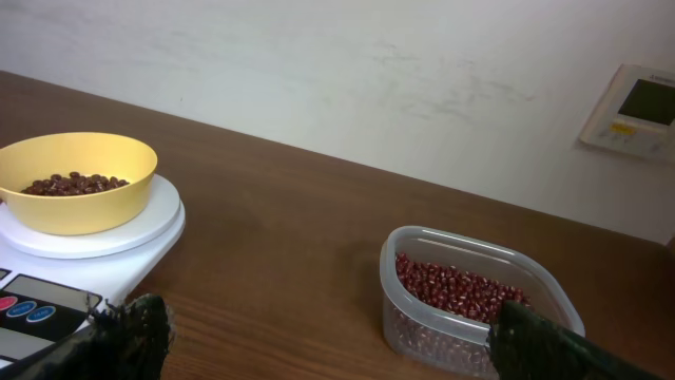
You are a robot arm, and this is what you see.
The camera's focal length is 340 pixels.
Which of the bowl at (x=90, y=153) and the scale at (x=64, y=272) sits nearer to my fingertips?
The scale

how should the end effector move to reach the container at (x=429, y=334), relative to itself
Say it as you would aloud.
Seven centimetres to the right, fourteen centimetres down, twelve centimetres forward

